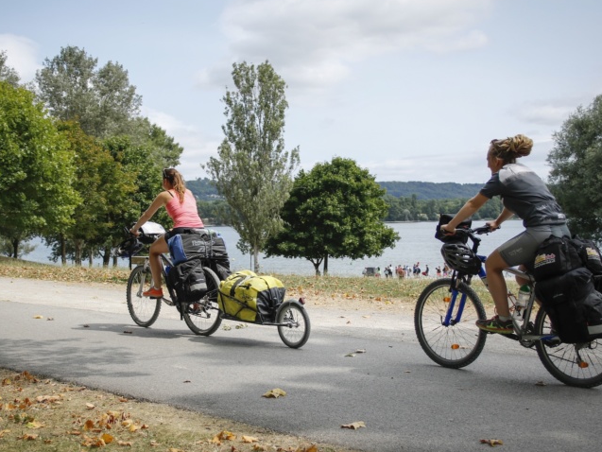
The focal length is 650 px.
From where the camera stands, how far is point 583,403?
197 inches

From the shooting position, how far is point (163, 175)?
8.50 metres

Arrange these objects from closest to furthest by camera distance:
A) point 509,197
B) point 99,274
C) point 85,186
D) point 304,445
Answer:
point 304,445 → point 509,197 → point 99,274 → point 85,186

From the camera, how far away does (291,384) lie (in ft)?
18.6

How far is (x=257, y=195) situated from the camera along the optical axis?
4058 centimetres

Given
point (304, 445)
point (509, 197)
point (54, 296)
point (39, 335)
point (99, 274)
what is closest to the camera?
point (304, 445)

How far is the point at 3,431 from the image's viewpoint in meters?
4.30

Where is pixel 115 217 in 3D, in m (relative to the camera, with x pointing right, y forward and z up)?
(-14.18, 48.82, 0.69)

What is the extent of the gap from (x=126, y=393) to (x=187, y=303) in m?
2.86

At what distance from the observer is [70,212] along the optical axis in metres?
36.3

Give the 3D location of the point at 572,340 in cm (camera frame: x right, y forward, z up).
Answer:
(218, 532, -93)

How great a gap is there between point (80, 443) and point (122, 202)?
147 ft

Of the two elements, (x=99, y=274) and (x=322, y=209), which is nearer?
(x=99, y=274)

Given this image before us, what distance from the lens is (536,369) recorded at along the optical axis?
6.34m

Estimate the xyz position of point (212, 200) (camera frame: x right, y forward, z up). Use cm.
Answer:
(-683, 4937, 192)

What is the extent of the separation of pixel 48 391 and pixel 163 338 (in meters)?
2.64

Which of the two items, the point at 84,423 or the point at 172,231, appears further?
the point at 172,231

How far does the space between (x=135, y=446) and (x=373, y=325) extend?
5.84 metres

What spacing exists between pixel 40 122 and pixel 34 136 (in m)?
0.93

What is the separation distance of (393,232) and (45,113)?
3026 cm

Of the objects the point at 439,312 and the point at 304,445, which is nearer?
the point at 304,445

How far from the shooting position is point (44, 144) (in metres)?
34.2

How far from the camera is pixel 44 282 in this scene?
16.4 metres
